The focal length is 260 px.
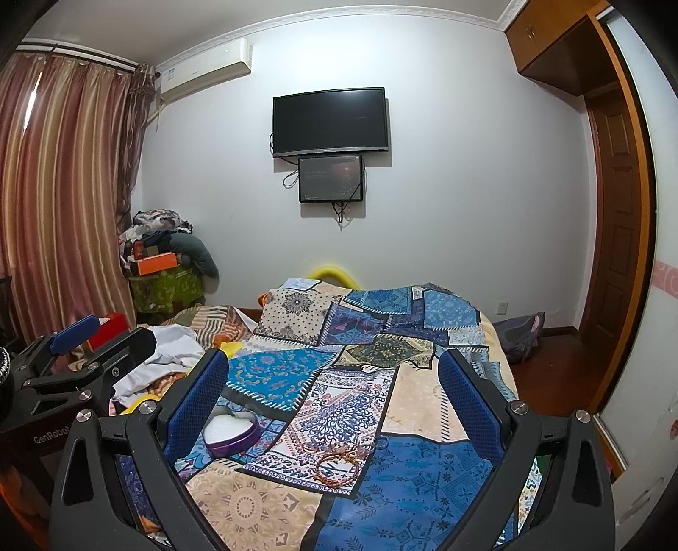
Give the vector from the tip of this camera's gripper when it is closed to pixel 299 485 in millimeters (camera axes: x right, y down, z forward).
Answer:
(-36, 197, 100)

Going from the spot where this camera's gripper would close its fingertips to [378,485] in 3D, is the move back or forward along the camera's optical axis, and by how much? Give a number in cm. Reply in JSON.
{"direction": "forward", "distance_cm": 9.2}

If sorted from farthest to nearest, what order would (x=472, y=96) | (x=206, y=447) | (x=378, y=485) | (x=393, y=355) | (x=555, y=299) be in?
(x=555, y=299)
(x=472, y=96)
(x=393, y=355)
(x=206, y=447)
(x=378, y=485)

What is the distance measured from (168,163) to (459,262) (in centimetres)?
235.6

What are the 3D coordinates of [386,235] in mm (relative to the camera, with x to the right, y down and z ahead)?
(351, -283, 1607)

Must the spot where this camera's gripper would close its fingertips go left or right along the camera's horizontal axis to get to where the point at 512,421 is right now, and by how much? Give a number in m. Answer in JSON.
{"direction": "right", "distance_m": 0.059}

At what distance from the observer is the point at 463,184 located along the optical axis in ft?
4.661

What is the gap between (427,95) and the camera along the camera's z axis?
1294mm

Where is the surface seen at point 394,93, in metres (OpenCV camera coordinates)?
(0.413, -1.203, 1.331)

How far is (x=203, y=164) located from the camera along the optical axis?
5.489 feet

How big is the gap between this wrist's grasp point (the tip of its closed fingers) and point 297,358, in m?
0.526

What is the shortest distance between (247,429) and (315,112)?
65.07 inches

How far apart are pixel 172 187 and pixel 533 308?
299.3 cm

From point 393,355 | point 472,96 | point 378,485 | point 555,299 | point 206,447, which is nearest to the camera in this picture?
point 378,485

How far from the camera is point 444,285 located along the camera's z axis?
162.6 centimetres

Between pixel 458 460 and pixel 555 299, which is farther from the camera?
pixel 555 299

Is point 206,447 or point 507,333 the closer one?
point 206,447

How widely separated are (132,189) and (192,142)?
71.2 cm

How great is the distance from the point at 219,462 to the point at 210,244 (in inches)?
70.49

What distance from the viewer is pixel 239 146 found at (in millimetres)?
1600

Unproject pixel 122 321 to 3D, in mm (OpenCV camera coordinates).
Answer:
(-1066, 213, 1021)

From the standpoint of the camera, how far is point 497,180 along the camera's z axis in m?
1.361

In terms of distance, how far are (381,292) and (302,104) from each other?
127.0cm

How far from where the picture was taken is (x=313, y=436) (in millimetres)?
330

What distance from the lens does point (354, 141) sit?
1.411m

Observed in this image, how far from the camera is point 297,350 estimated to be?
26.00 inches
